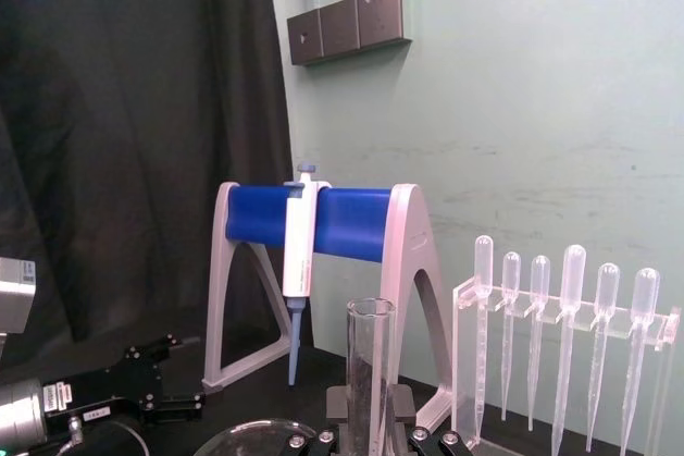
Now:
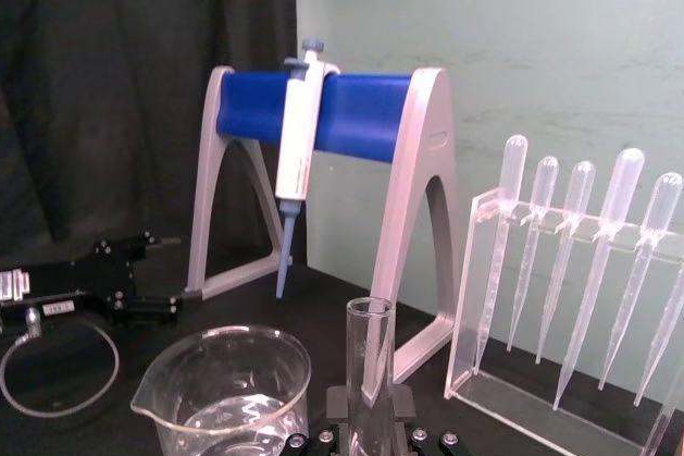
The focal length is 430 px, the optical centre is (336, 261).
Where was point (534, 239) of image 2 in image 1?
[510, 321]
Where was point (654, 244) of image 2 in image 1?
[607, 321]
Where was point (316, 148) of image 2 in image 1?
[316, 251]
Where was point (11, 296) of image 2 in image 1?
[56, 407]
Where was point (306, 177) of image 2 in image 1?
[308, 277]
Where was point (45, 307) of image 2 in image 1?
[85, 414]
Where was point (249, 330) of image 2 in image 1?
[271, 423]
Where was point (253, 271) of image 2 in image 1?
[264, 357]
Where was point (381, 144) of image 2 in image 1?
[370, 246]
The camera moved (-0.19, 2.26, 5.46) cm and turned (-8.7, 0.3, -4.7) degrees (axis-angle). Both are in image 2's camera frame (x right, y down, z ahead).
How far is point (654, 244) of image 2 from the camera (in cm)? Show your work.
Match in image 1: (607, 321)
Lens distortion: small
Corrected for the turn = (607, 321) rotated by (8.7, -0.3, 4.7) degrees = (597, 277)
Parallax in x = 597 - 654 = -57 px
Pixels from centre = 597 - 336 = 261 px
Depth = (focal length × move right - pixels from centre × move ahead) / parallax = (430 × (-0.19) - 261 × 5.46) / (-57) = (-81.7 - 1425.06) / (-57) = -1506.76 / (-57) = 26.4 cm
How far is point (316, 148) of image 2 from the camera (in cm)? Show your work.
Match in image 1: (316, 251)
Lens distortion: small
Corrected for the turn = (316, 251) rotated by (8.7, -0.3, 4.7) degrees = (317, 183)
Parallax in y = 183 - 148 = 35 px
Pixels from centre = 183 - 261 = -78 px
Depth = (focal length × move down - pixels from centre × move ahead) / parallax = (430 × 2.26 - (-78) × 5.46) / 35 = (971.8 - (-425.88)) / 35 = 1397.68 / 35 = 39.9 cm
